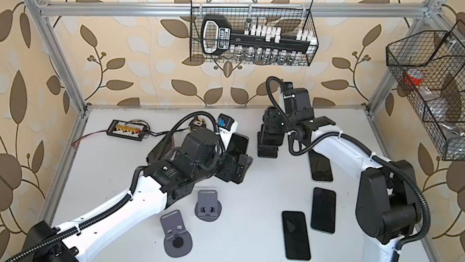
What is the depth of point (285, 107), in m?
0.799
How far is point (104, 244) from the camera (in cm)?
47.1
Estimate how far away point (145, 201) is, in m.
0.518
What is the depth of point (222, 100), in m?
1.246
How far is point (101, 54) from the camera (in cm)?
108.4
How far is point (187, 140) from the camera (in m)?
0.590
